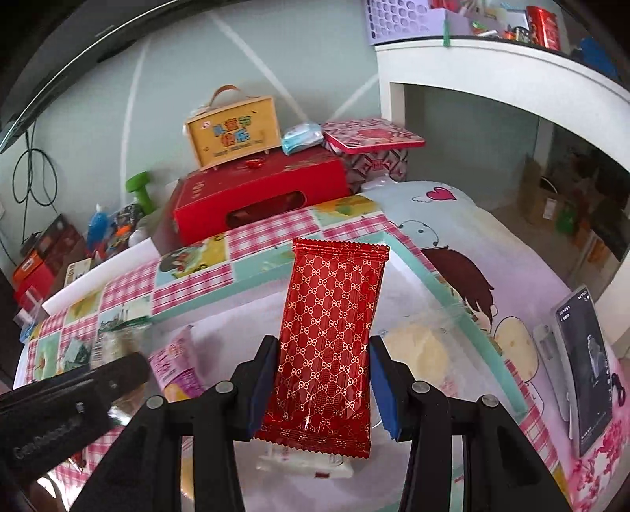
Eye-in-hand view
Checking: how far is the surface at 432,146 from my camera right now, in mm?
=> About 719 millimeters
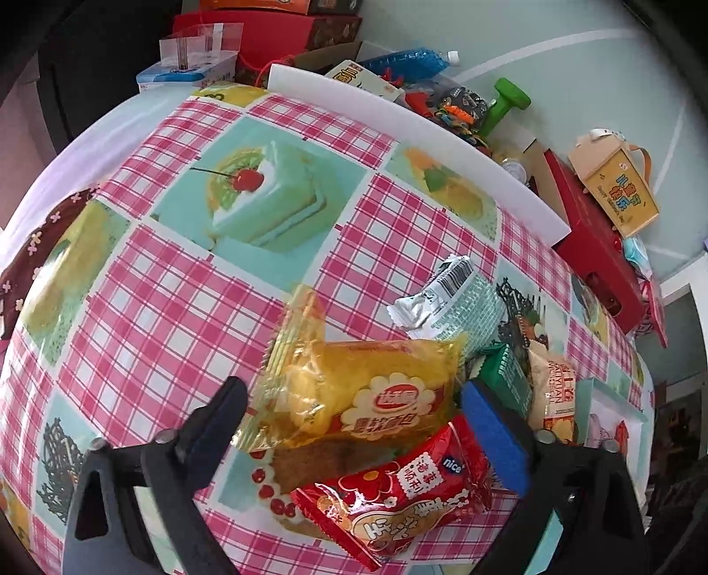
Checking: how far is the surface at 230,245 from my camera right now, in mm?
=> About 150 millimeters
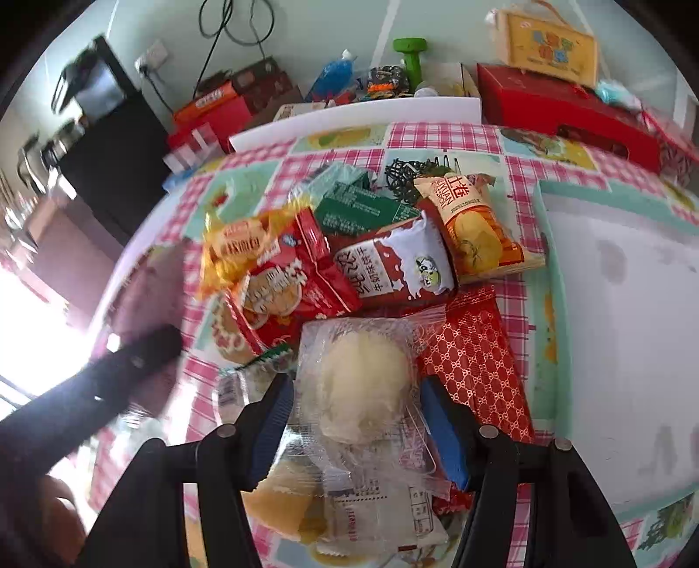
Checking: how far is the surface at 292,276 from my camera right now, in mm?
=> About 151 millimeters
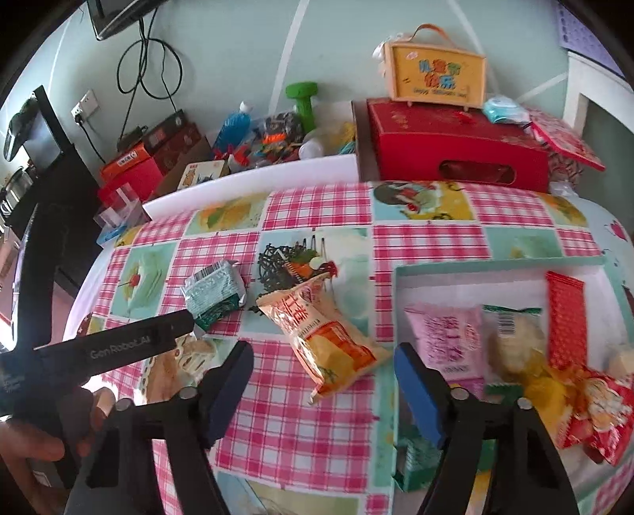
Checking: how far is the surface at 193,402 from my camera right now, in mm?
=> About 68 millimeters
